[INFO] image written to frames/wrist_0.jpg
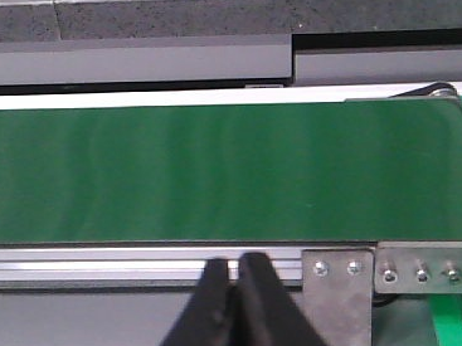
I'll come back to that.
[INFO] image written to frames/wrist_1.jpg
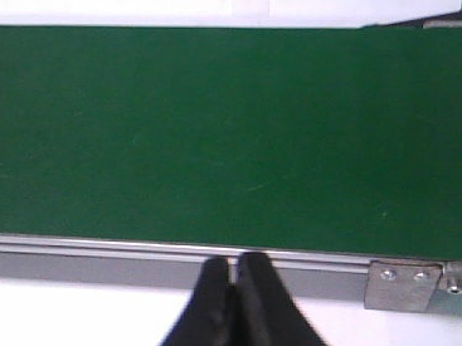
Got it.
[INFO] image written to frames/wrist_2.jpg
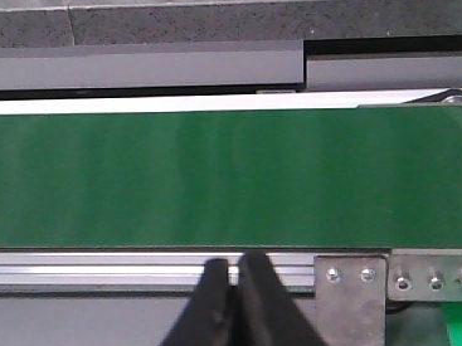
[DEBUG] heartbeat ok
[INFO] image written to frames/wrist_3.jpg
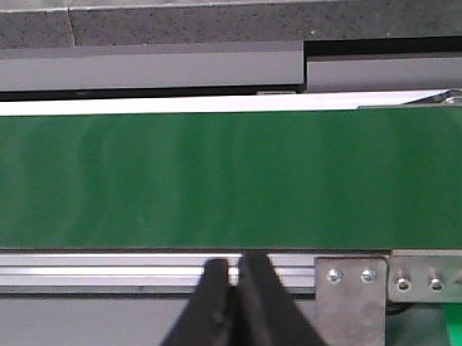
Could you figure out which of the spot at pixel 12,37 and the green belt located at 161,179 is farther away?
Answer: The spot at pixel 12,37.
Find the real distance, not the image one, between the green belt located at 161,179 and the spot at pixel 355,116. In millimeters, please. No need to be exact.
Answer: 140 millimeters.
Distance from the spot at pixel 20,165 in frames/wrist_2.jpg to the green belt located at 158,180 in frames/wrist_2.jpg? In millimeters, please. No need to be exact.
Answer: 92 millimeters.
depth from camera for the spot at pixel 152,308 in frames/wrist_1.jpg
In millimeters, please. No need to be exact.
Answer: 378 millimeters.
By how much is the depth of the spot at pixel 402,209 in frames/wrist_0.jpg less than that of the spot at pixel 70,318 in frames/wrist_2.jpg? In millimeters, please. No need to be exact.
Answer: 53 millimeters.
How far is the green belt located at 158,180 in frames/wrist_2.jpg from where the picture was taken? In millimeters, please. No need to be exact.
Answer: 358 millimeters.
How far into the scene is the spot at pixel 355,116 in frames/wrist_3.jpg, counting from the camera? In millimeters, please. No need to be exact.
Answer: 411 millimeters.
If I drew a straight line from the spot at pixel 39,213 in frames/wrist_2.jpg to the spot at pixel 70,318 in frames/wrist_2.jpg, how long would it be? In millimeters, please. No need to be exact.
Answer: 70 millimeters.
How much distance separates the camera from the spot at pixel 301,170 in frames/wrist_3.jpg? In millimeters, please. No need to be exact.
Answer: 358 millimeters.
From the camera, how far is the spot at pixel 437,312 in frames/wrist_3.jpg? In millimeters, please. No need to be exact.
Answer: 353 millimeters.
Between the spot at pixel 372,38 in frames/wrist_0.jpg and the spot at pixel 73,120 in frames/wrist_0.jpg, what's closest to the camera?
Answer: The spot at pixel 73,120 in frames/wrist_0.jpg.
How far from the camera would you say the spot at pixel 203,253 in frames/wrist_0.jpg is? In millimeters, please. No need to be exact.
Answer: 301 millimeters.
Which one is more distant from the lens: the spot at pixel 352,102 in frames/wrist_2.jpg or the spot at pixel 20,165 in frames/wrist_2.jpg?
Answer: The spot at pixel 352,102 in frames/wrist_2.jpg.
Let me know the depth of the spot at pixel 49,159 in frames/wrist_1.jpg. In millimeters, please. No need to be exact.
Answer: 354 millimeters.
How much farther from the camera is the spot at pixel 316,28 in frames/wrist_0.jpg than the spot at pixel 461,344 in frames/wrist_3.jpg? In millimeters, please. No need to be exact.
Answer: 274 millimeters.
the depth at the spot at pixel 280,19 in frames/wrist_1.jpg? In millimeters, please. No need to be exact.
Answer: 475 millimeters.
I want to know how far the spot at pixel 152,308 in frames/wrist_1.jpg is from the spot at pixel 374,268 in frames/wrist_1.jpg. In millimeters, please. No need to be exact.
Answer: 140 millimeters.
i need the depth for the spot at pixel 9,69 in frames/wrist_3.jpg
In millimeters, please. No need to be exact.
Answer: 625 millimeters.
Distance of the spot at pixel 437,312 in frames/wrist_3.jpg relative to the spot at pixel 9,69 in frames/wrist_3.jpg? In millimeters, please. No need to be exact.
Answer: 472 millimeters.
